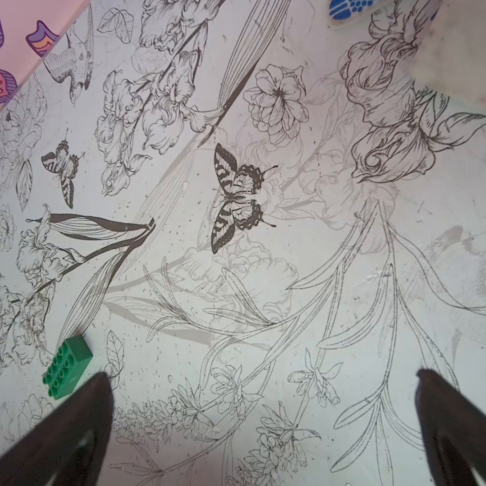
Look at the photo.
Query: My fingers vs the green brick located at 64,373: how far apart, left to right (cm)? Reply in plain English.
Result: 22.3 cm left, roughly.
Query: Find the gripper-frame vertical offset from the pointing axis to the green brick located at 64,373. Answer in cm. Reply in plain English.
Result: You'd move 21.8 cm down.
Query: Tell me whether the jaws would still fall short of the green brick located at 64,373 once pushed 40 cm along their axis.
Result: No
